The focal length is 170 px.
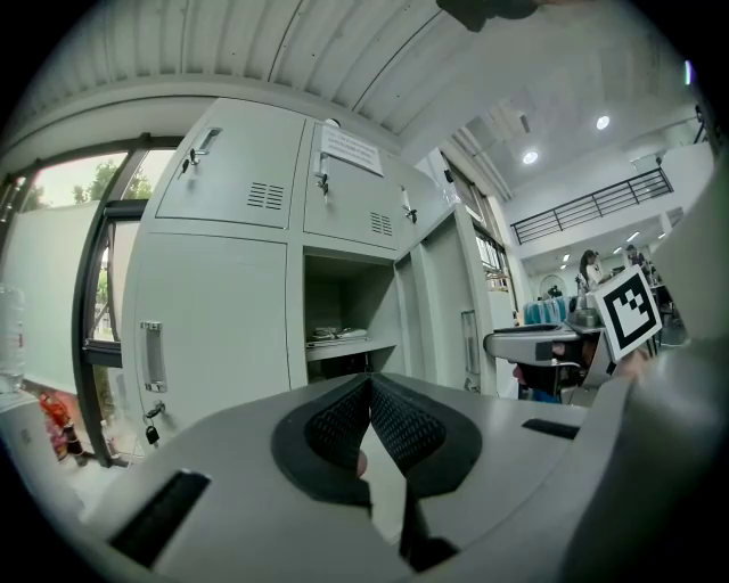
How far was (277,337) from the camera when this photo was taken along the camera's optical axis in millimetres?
257

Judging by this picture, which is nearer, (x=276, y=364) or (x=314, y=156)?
(x=276, y=364)

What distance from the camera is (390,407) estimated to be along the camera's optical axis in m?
0.082

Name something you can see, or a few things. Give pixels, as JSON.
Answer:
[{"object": "door", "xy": [439, 309]}]

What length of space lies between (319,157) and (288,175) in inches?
4.66

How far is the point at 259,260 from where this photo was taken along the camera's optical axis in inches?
10.35

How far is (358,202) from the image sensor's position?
41.1cm

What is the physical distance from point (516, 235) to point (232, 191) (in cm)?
743.2

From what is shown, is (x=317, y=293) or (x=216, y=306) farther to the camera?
(x=317, y=293)

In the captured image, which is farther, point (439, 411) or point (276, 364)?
point (276, 364)

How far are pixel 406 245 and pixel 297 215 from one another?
300 millimetres

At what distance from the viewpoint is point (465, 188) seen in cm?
382.4

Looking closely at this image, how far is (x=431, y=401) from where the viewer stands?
7.1 cm

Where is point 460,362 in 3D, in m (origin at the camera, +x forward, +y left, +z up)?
(0.223, -0.140, -0.106)

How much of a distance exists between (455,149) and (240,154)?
4.894m

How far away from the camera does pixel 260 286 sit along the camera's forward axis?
258 millimetres

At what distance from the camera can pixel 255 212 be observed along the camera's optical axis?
0.270 m

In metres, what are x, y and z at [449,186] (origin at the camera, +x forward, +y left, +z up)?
(2.029, -1.162, 1.454)
